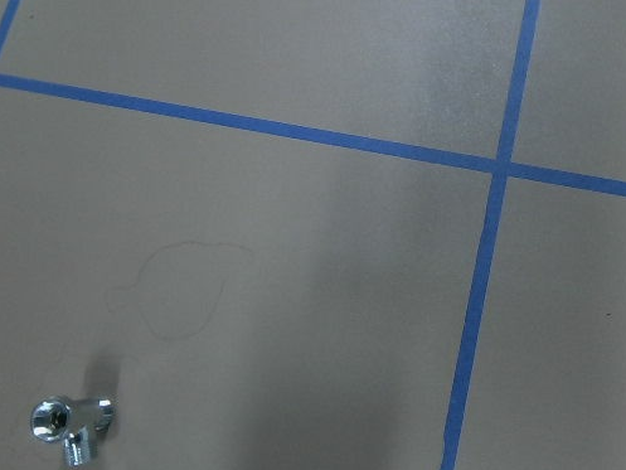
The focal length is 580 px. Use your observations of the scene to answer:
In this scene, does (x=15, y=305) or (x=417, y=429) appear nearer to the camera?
(x=417, y=429)

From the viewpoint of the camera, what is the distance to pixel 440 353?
14.56 inches

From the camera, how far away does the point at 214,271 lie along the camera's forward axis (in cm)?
40.6

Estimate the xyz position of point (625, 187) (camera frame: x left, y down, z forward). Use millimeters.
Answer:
(-207, -32, 375)

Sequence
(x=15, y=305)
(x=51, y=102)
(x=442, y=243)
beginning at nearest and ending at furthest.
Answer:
1. (x=442, y=243)
2. (x=15, y=305)
3. (x=51, y=102)

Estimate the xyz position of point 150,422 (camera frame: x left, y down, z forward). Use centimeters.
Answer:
(10.7, 12.4, 38.8)

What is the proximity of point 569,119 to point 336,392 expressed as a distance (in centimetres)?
24.3

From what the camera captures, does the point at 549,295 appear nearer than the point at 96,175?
Yes

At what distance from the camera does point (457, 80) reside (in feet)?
1.347

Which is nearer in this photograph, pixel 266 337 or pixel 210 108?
pixel 266 337

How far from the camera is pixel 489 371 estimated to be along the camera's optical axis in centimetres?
36.3

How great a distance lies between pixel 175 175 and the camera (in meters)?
0.427

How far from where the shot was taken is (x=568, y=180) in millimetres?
382

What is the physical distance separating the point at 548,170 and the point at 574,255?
6.0 centimetres

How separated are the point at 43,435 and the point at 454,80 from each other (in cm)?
34.7

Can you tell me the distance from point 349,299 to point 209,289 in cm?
9.7

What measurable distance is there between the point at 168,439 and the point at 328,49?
0.967 ft

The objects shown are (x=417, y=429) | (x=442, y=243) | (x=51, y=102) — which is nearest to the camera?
(x=417, y=429)

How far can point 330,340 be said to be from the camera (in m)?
0.383

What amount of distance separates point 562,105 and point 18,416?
429mm

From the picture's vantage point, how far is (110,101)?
0.449m

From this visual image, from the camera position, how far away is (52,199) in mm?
437

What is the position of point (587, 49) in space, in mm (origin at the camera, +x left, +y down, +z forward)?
(-193, -131, 401)
